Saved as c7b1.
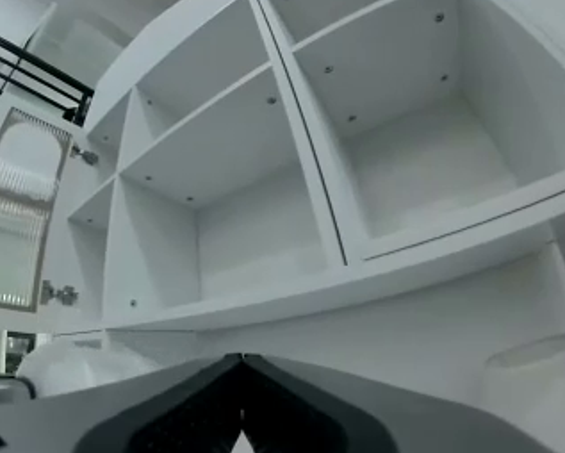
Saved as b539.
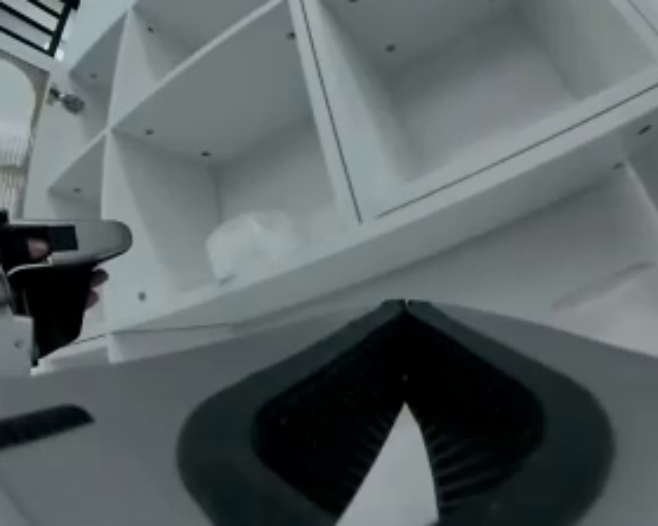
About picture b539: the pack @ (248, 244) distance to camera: 36.1cm.
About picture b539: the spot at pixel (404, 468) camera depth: 54.3cm.
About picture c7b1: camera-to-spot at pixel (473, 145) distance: 43.6cm.
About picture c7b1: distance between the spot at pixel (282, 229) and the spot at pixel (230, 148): 19.7cm.
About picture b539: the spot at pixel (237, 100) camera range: 55.5cm.
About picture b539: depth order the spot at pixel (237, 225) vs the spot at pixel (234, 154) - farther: The spot at pixel (234, 154).
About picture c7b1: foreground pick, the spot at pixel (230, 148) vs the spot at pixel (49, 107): The spot at pixel (230, 148).
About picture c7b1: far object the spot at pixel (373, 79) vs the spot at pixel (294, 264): The spot at pixel (294, 264).
